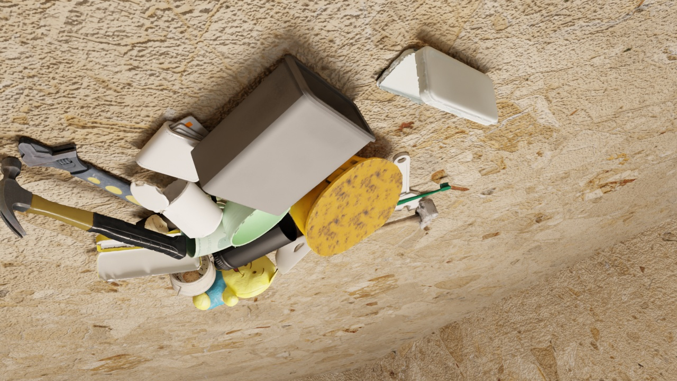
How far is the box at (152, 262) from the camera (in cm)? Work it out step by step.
Edge pixels: (96, 244), (199, 268)
True size parallel to the image plane ≈ 22.4 cm
Size in pixels = sqrt((199 - 96)^2 + (268 - 244)^2) = 106 px
Focal length ≈ 490 px
Depth = focal length * true size / size in pixels = 490 * 22.4 / 106 = 103.5 cm
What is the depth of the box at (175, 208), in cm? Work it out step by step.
Edge pixels: (133, 182), (211, 233)
True size parallel to the image plane ≈ 16.4 cm
Size in pixels = sqrt((211 - 133)^2 + (233 - 182)^2) = 93 px
Depth = focal length * true size / size in pixels = 490 * 16.4 / 93 = 86.4 cm
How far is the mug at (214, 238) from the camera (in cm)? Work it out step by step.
Edge pixels: (218, 201), (218, 250)
True size parallel to the image plane ≈ 10.1 cm
Size in pixels = 250 - 201 = 49 px
Depth = focal length * true size / size in pixels = 490 * 10.1 / 49 = 101.0 cm
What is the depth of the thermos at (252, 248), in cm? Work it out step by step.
Edge pixels: (216, 267), (295, 224)
True size parallel to the image plane ≈ 20.2 cm
Size in pixels = sqrt((295 - 216)^2 + (267 - 224)^2) = 90 px
Depth = focal length * true size / size in pixels = 490 * 20.2 / 90 = 110.0 cm
